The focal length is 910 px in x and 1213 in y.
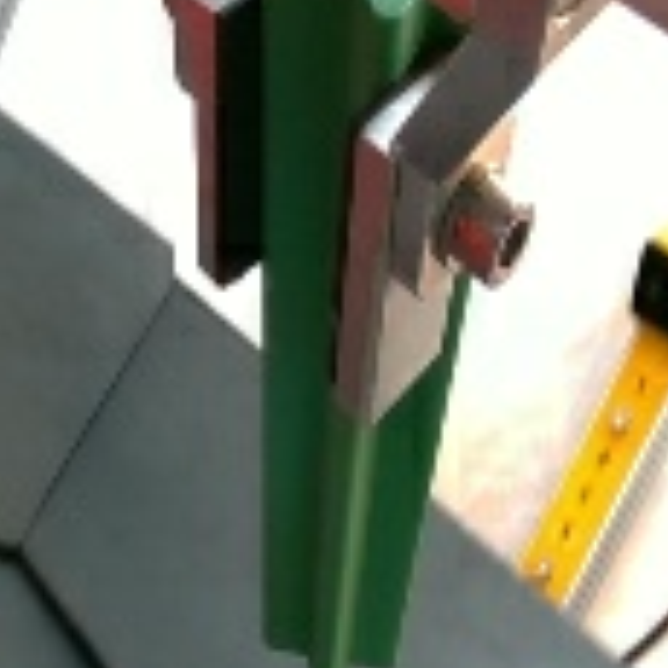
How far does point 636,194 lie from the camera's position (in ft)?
2.109

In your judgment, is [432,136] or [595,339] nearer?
[432,136]

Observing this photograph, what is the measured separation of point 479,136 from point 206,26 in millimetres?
39

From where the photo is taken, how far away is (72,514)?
51.7cm

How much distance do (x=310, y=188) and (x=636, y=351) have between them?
18.30 inches

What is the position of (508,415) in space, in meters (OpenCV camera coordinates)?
(0.118, 0.043, 0.636)

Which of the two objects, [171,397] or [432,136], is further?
[171,397]

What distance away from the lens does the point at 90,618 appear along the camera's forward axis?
0.466m

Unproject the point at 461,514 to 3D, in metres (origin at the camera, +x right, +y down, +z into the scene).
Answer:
(0.087, 0.093, 0.628)

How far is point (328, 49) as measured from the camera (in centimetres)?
12.6

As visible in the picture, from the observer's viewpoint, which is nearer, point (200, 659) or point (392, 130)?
point (392, 130)

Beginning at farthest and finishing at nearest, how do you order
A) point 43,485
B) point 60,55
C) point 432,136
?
point 60,55 > point 43,485 > point 432,136

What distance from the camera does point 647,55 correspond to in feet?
2.195

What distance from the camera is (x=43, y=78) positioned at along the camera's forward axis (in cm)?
97.1

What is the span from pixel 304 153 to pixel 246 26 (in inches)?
0.60

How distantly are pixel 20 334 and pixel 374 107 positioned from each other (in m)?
0.453

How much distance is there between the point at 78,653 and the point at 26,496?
0.276 ft

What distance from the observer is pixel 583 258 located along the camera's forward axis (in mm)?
645

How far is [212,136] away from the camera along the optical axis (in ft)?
0.432

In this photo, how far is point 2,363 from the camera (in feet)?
1.680

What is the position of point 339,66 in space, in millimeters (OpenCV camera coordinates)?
(0, -27, 127)

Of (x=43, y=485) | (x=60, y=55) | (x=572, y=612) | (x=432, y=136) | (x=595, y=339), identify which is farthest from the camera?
(x=60, y=55)

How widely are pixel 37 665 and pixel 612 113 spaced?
476 millimetres
